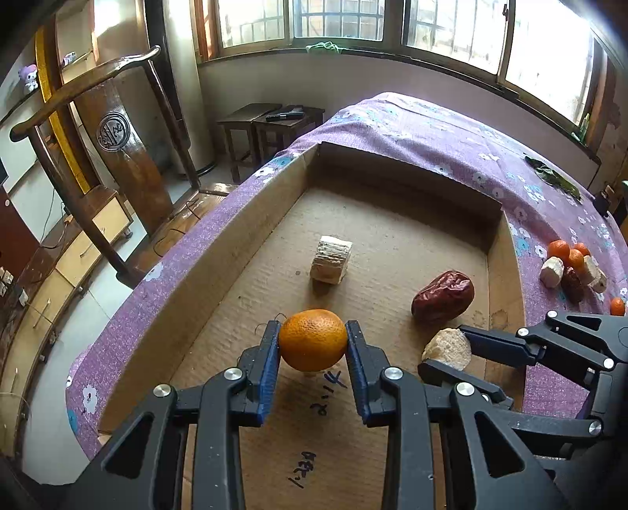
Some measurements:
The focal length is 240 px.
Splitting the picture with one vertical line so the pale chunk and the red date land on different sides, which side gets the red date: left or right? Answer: right
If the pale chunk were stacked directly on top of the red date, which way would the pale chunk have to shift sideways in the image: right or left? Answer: right
